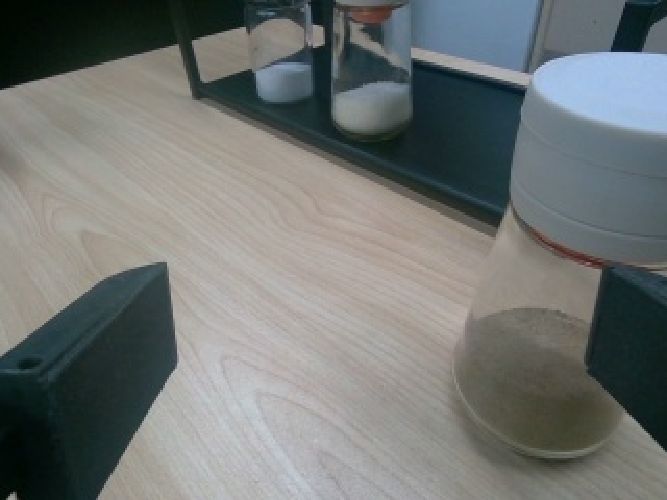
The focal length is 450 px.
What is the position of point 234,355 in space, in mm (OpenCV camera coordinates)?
(-45, 48, 206)

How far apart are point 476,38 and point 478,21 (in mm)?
58

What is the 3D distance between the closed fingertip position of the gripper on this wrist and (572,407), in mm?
91

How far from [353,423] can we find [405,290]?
3.15 inches

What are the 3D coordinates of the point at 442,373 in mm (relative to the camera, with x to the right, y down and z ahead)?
(48, 55, 200)

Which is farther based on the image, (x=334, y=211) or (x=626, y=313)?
(x=334, y=211)

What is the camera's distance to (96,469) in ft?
0.218

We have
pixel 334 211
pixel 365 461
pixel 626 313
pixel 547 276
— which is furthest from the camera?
pixel 334 211

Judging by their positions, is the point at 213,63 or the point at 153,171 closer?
the point at 153,171

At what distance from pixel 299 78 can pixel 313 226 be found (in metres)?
0.189

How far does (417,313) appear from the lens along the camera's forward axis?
0.226 metres

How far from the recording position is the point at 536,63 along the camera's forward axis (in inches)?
61.41

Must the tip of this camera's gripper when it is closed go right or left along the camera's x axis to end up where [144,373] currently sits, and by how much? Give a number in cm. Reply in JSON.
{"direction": "left", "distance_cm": 4.4}

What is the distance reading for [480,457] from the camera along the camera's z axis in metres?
0.175

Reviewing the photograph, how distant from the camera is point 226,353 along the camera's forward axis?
0.681 feet

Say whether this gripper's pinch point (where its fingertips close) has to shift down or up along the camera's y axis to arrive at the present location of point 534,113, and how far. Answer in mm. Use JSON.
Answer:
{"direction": "up", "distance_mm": 39}

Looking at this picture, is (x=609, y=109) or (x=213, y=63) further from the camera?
(x=213, y=63)

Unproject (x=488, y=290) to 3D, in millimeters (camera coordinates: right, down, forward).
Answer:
(52, 14, 151)

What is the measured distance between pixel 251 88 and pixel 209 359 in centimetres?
32.5

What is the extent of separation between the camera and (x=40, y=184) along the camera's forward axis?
35.3cm

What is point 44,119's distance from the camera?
0.451 metres

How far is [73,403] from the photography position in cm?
6.1

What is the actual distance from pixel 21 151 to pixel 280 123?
23.1 cm

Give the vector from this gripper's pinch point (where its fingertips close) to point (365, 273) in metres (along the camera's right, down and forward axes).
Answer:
(0.007, 0.006, 0.136)

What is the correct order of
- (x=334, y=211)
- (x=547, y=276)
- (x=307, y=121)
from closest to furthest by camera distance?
1. (x=547, y=276)
2. (x=334, y=211)
3. (x=307, y=121)

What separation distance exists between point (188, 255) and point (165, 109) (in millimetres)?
253

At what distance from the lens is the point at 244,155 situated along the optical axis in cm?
36.5
